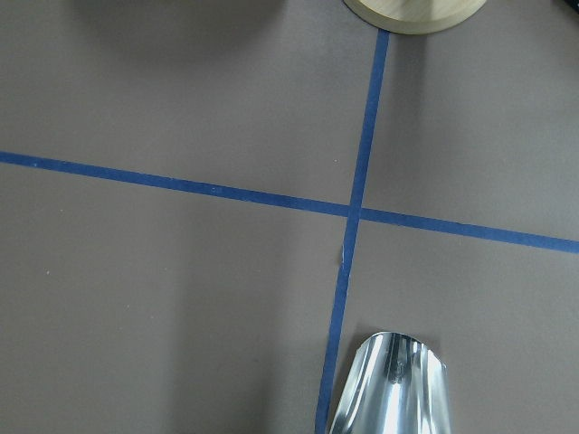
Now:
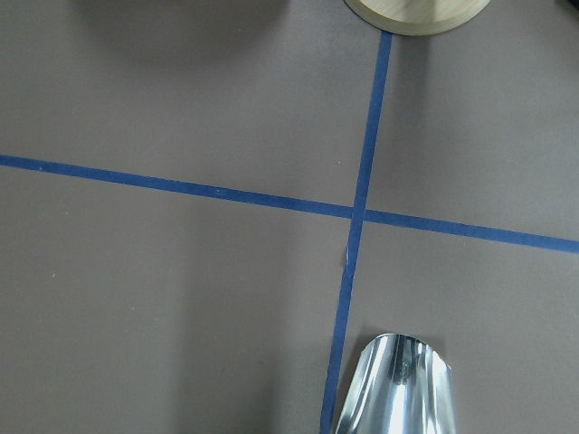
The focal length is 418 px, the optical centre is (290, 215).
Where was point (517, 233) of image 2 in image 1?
[512, 233]
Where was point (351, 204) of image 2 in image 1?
[347, 203]
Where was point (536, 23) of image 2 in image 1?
[532, 23]
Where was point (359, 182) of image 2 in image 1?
[355, 180]
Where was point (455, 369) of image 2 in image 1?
[450, 368]
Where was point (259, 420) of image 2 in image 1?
[253, 419]
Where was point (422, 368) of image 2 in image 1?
[417, 367]
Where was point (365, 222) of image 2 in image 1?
[361, 221]
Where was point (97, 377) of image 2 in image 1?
[91, 375]
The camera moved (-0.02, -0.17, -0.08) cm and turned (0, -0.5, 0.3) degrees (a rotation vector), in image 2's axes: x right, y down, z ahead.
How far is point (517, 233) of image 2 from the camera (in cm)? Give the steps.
Same point in image 1: (512, 233)
Lens distortion: small
Corrected for the turn = (512, 233) rotated by (0, 0.5, -0.3) degrees = (517, 232)
Shift in y = 232 - 233 = -1 px, too small to triangulate
Estimated depth ~ 34.6 cm
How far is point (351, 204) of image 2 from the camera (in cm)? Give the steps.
Same point in image 1: (347, 203)
Lens distortion: small
Corrected for the turn = (347, 203) rotated by (0, 0.5, -0.3) degrees = (351, 203)
Shift in y = 203 - 204 = -1 px, too small to triangulate
Estimated depth ~ 35.6 cm
